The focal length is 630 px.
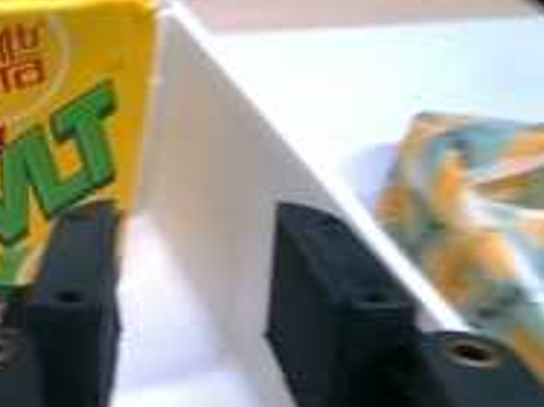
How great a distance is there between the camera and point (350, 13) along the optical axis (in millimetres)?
487

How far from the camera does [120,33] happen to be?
15.6cm

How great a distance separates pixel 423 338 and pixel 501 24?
469mm

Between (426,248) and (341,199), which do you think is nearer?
(341,199)

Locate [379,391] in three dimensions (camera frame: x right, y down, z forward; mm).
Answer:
(14, 25, 87)

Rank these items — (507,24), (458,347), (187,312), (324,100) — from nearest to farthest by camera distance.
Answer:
(458,347) → (187,312) → (324,100) → (507,24)

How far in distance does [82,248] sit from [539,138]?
184mm

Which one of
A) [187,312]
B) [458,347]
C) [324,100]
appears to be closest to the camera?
[458,347]

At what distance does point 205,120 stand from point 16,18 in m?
0.08

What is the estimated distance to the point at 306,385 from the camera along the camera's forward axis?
94 millimetres

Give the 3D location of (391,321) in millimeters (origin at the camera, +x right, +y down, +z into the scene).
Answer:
(15, 15, 84)

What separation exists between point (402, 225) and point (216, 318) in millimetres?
78

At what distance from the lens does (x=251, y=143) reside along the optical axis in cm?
18.8

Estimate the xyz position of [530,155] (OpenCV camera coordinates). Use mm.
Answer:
(83, -15, 229)

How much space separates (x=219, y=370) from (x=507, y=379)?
0.472 feet

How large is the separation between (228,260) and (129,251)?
0.05 metres

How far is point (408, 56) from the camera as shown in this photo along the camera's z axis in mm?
427

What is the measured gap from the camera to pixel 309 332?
0.09 m

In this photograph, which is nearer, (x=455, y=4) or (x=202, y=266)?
(x=202, y=266)

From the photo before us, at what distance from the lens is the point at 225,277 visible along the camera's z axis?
8.20 inches

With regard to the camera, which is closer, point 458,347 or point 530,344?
point 458,347

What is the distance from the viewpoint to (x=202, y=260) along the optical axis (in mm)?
221

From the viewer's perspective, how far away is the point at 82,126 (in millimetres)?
167
